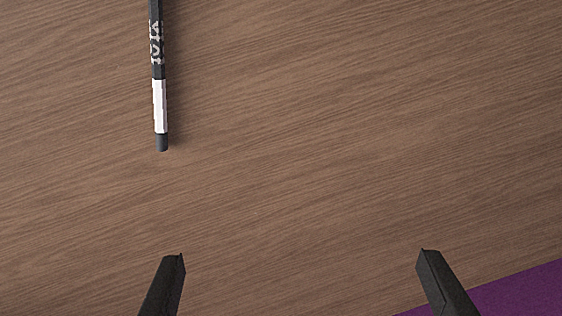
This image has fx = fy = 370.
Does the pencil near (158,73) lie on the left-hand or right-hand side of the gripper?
Left.
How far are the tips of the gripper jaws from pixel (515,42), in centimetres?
About 24.3 centimetres.
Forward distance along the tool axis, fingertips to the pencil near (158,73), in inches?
About 5.1 inches.
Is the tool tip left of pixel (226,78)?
Nope.
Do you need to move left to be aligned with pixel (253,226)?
Yep.
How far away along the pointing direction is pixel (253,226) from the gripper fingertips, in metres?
About 0.129 metres.
